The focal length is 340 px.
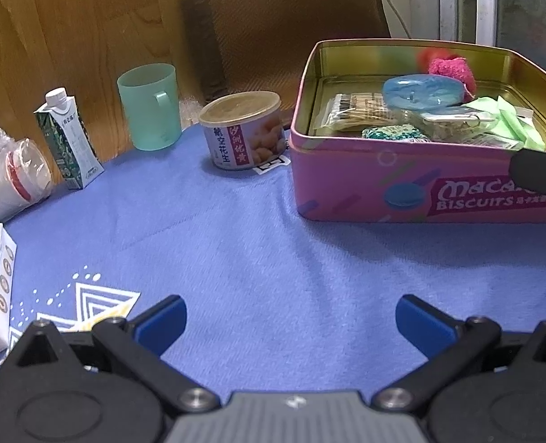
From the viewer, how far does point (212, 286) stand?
0.733 feet

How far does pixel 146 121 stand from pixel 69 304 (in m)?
0.254

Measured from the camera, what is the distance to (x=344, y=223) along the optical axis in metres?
0.246

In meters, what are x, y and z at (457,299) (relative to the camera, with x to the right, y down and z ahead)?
(0.112, 0.048, 0.180)

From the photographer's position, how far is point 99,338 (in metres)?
0.083

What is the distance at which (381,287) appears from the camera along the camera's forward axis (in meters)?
0.198

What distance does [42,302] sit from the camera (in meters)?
0.236

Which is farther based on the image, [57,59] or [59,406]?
[57,59]

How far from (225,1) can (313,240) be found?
1.316 feet

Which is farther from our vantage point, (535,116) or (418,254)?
(535,116)

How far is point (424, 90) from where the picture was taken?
1.013 feet

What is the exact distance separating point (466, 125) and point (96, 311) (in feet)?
1.132

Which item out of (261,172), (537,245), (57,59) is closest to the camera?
(537,245)

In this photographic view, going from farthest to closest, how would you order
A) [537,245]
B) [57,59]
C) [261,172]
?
[57,59]
[261,172]
[537,245]

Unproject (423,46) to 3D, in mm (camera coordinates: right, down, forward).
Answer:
(216, -256, 405)

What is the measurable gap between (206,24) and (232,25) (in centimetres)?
4.1

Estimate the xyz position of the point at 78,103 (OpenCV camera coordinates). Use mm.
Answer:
(-304, -181, 435)

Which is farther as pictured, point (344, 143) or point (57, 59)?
point (57, 59)

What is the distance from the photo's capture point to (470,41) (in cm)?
52.6

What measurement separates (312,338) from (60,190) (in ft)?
1.308

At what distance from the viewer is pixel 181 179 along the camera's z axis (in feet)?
1.118

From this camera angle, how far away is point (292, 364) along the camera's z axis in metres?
0.172

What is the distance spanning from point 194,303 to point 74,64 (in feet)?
1.386
